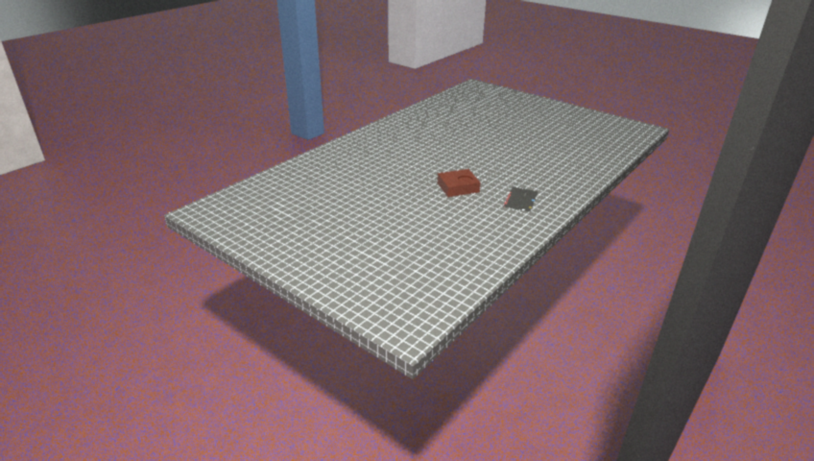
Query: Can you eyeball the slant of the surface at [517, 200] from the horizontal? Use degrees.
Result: 0 deg
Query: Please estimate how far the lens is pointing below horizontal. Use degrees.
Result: 33 deg
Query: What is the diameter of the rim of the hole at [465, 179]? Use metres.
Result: 0.031 m
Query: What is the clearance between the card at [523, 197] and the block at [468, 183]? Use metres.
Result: 0.056 m
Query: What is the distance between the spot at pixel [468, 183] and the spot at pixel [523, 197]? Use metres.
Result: 0.113 m
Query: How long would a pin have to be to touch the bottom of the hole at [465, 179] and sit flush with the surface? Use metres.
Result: 0.003 m
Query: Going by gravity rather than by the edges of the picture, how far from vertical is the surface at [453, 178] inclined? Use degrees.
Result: 89 deg
